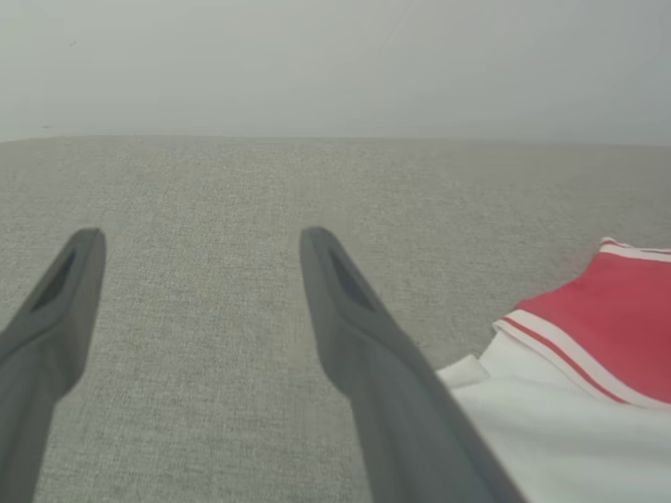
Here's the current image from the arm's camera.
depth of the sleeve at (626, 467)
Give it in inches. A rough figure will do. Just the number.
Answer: 9
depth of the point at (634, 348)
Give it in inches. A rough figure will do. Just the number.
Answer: 10
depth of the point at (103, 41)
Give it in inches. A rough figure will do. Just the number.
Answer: 21
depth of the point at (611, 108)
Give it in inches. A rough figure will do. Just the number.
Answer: 24
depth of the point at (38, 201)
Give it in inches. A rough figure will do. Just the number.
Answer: 13
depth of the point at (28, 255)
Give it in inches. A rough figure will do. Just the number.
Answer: 11
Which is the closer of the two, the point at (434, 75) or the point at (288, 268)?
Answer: point at (288, 268)
